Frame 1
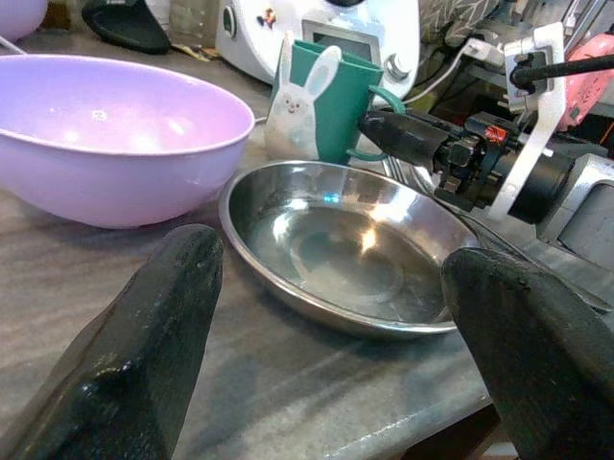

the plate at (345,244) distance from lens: 25.0 centimeters
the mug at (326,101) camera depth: 27.3 centimeters
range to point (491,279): 8.2 centimeters
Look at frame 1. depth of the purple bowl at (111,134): 24.6 centimeters
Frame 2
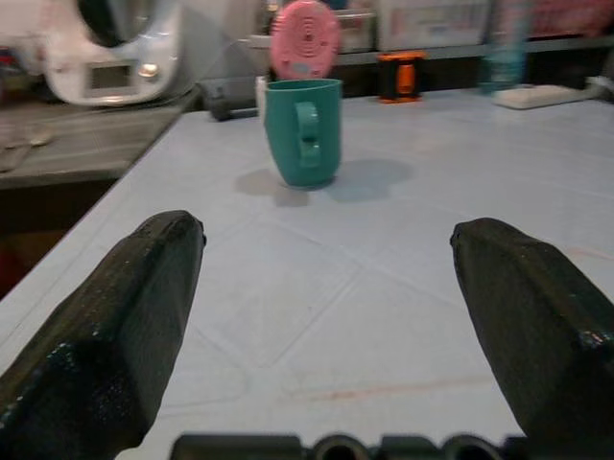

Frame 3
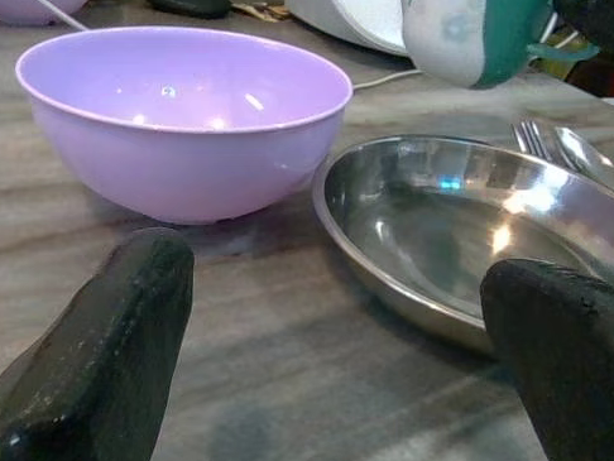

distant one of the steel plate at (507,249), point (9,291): the steel plate at (507,249)
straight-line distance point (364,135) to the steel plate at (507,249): 14.2 centimeters
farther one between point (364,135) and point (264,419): point (364,135)
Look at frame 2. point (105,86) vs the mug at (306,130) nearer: the mug at (306,130)
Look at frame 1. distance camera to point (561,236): 23.2 centimeters
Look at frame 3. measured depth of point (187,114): 27.5 centimeters
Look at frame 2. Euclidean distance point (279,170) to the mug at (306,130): 6.6 centimeters
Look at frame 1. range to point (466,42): 73.5 centimeters
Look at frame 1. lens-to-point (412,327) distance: 16.3 centimeters
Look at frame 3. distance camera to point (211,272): 20.8 centimeters
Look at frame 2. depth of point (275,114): 35.2 centimeters
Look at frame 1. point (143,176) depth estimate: 16.7 centimeters
